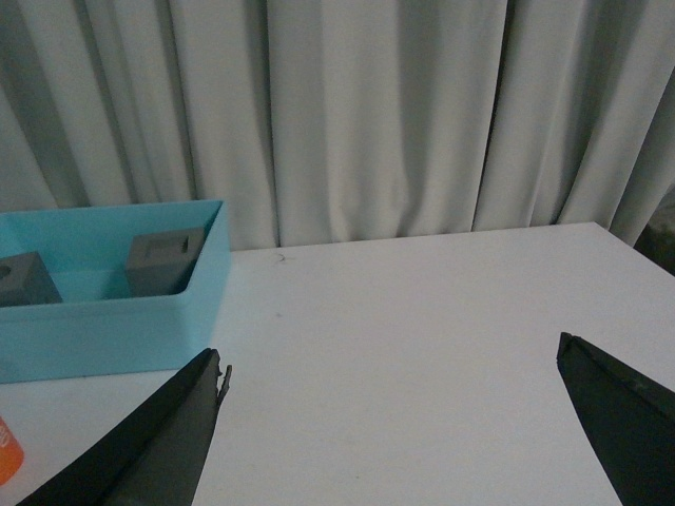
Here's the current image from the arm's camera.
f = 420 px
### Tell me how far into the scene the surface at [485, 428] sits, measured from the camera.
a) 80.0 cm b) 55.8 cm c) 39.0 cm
c)

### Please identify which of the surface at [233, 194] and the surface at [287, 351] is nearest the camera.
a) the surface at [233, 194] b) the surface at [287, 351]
b)

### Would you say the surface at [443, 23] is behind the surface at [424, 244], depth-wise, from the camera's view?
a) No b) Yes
a)

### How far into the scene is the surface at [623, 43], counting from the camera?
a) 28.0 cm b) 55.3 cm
b)

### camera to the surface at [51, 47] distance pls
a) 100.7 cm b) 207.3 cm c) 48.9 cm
c)

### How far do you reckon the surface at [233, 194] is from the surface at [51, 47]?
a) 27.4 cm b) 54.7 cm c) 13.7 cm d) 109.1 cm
a)

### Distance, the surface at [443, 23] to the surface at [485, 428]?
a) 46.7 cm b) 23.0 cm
a)

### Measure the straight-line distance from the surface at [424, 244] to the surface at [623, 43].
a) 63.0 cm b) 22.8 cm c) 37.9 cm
c)

